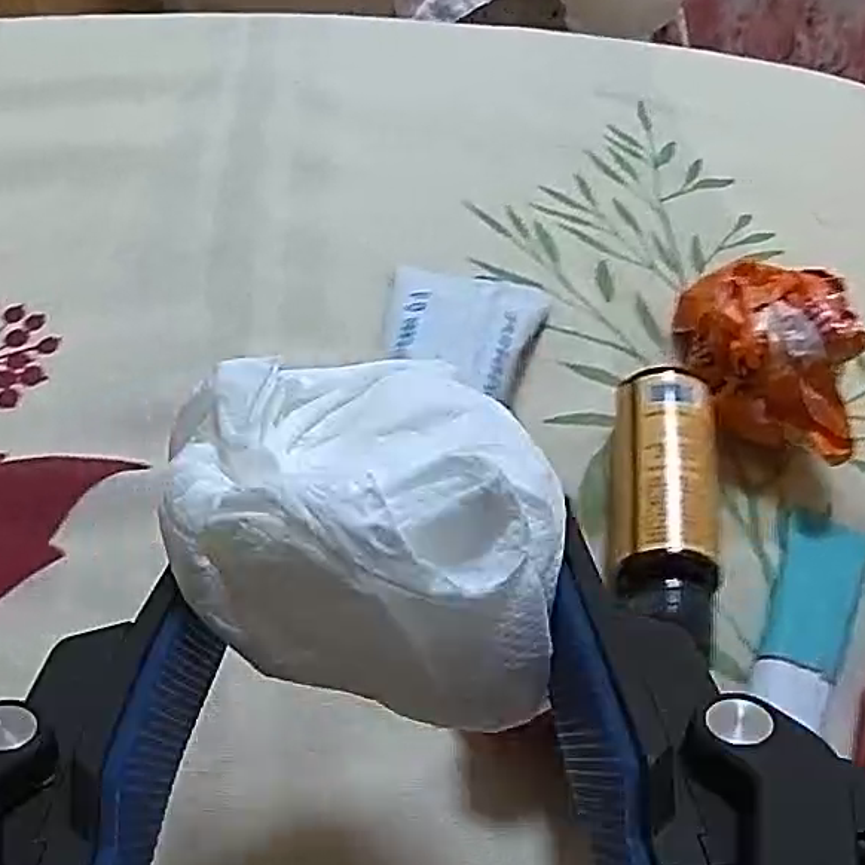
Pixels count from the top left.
Let me know whether the white plastic bag at (360, 525) exceeds 9 cm in width. Yes or no? No
Compute the depth of the white plastic bag at (360, 525) in camera coordinates. Answer in centimetres. Number only. 9.6
Could you estimate how far the orange wrapper is from the camera? Answer in centimetres. Number only. 20.6
